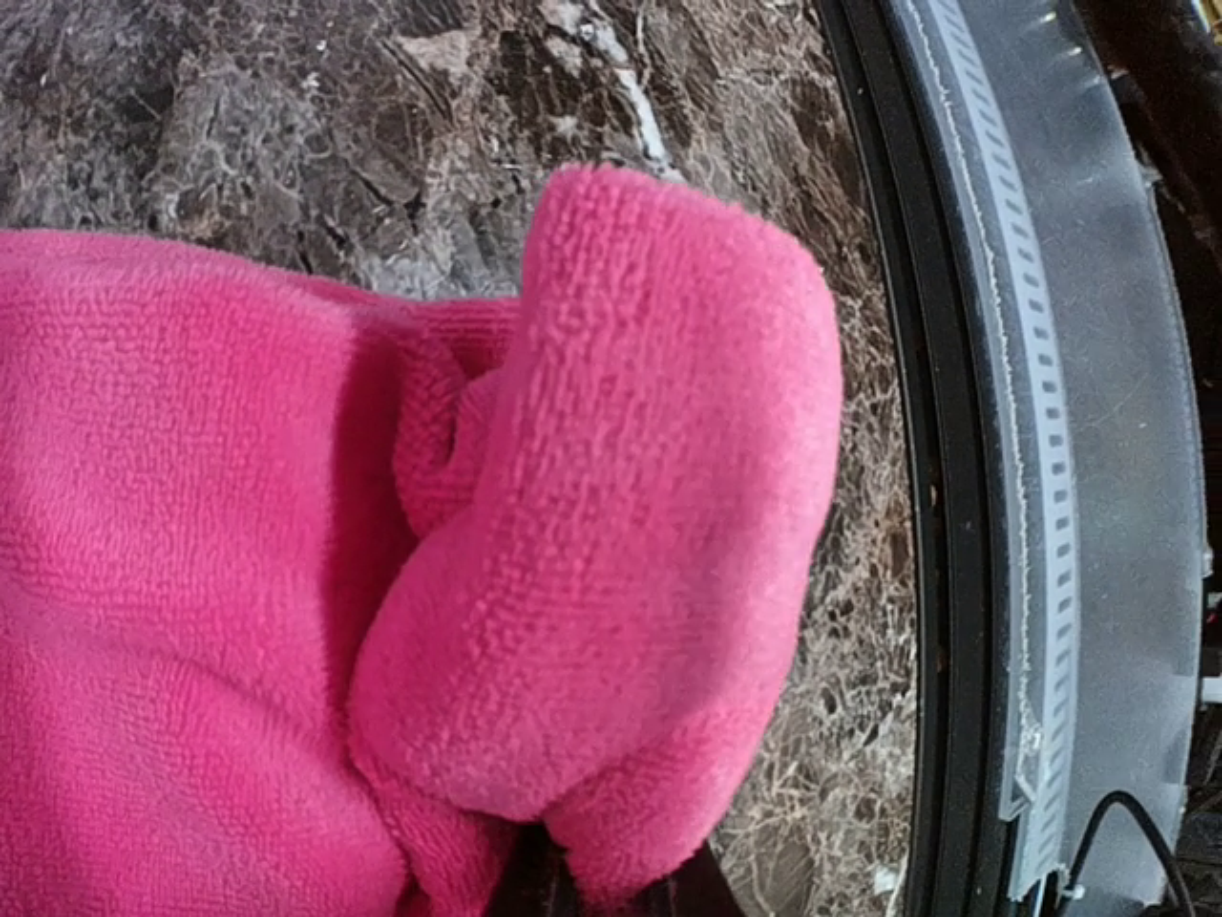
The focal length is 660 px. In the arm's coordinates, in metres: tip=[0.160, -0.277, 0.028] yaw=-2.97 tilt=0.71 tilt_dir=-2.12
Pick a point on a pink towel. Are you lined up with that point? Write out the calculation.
Pink towel: at (379, 581)
Where the gripper would land, going straight down: (558, 771)
Offset right in the image ≈ -0.033 m
Offset up in the image ≈ 0.037 m
Image right, in the arm's axes = (cos(yaw), sin(yaw)) = (cos(-2.97), sin(-2.97)) = (-0.985, -0.171)
Image up, in the arm's axes = (-sin(yaw), cos(yaw)) = (0.171, -0.985)
Move = offset right · image right + offset up · image up = -0.033 · (-0.985, -0.171) + 0.037 · (0.171, -0.985) = (0.039, -0.031) m
New position = tip + move = (0.160, -0.277) + (0.039, -0.031) = (0.199, -0.308) m
Distance to move = √(0.039² + (-0.031)²) = 0.050 m
Lined up (within 0.02 m)? 0.050 ≥ 0.02, so no
